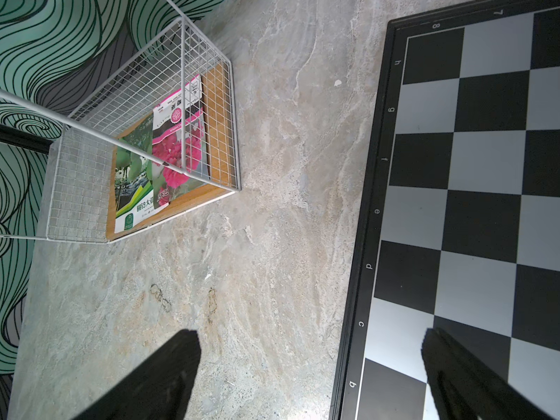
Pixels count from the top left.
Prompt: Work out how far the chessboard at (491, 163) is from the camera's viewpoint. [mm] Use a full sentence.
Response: Measured from the camera, the chessboard at (491, 163) is 143 millimeters away.

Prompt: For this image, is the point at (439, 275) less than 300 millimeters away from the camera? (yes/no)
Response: Yes.

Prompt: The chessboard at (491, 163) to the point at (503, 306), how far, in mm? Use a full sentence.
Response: Going straight from the chessboard at (491, 163) to the point at (503, 306) covers 85 millimeters.

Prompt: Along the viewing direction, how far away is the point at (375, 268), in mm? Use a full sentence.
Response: The depth of the point at (375, 268) is 173 millimeters.

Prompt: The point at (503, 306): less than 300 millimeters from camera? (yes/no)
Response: Yes.

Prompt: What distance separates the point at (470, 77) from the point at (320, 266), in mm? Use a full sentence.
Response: The point at (470, 77) and the point at (320, 266) are 191 millimeters apart.

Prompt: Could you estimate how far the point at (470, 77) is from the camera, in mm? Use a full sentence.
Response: The estimated depth of the point at (470, 77) from the camera is 158 millimeters.

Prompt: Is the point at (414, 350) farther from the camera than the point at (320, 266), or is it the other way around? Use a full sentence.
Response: Depth comparison of the point at (414, 350) and the point at (320, 266): the farther is the point at (320, 266).

